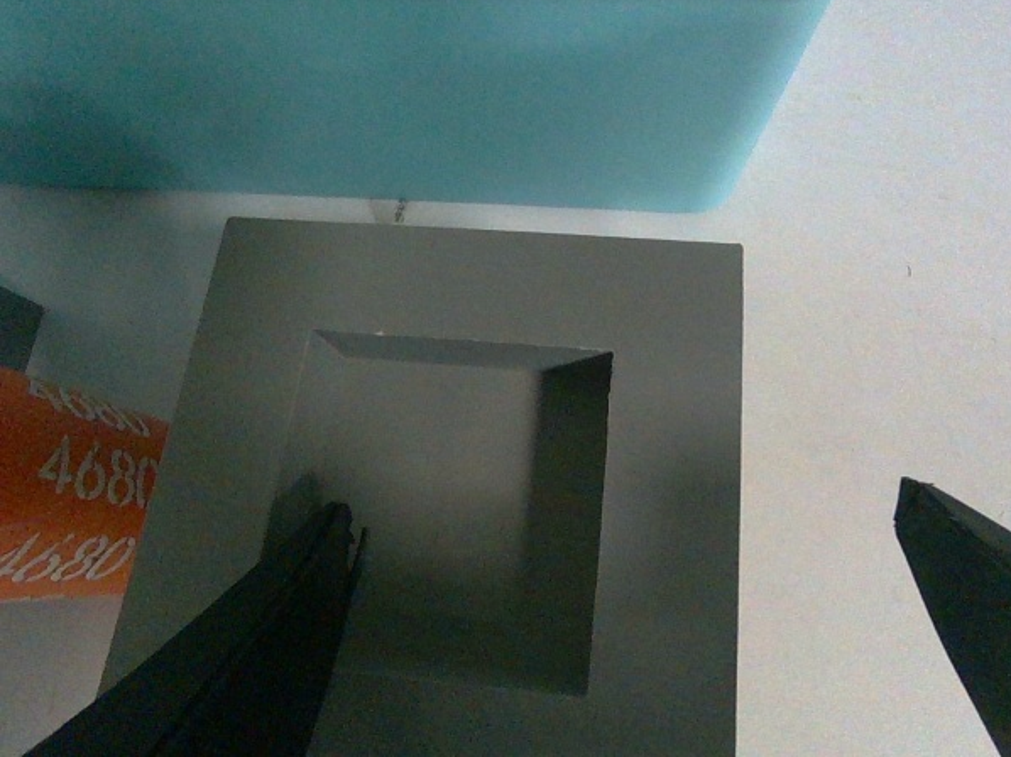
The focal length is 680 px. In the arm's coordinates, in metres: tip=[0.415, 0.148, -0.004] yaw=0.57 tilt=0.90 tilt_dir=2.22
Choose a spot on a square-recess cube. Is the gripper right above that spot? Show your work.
Square-recess cube: pixel (677, 455)
Where the gripper would land: (594, 510)
Gap right in the picture: about 0.012 m
Gap up in the picture: about 0.008 m
Picture right, in the arm's axes = (cos(yaw), sin(yaw)) = (cos(0.57), sin(0.57)) = (0.842, 0.540)
Picture up, in the arm's axes = (-sin(yaw), cos(yaw)) = (-0.540, 0.842)
Move = gap right * picture right + gap up * picture up = 0.012 * (0.842, 0.540) + 0.008 * (-0.540, 0.842) = (0.006, 0.013) m
Target = tip + move = (0.415, 0.148) + (0.006, 0.013) = (0.421, 0.161) m
Length of the move = sqrt(0.006^2 + 0.013^2) = 0.014 m
Lined up (within 0.02 m)? 0.014 < 0.02, so yes
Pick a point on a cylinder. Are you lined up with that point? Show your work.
Cylinder: pixel (76, 506)
Where the gripper would land: (594, 510)
Gap right in the picture: about -0.102 m
Gap up in the picture: about 0.005 m
Picture right, in the arm's axes = (cos(yaw), sin(yaw)) = (cos(0.57), sin(0.57)) = (0.842, 0.540)
Picture up, in the arm's axes = (-sin(yaw), cos(yaw)) = (-0.540, 0.842)
Move = gap right * picture right + gap up * picture up = -0.102 * (0.842, 0.540) + 0.005 * (-0.540, 0.842) = (-0.089, -0.051) m
Target = tip + move = (0.415, 0.148) + (-0.089, -0.051) = (0.326, 0.097) m
Length of the move = sqrt((-0.089)^2 + (-0.051)^2) = 0.103 m
Lined up (within 0.02 m)? 0.103 >= 0.02, so no
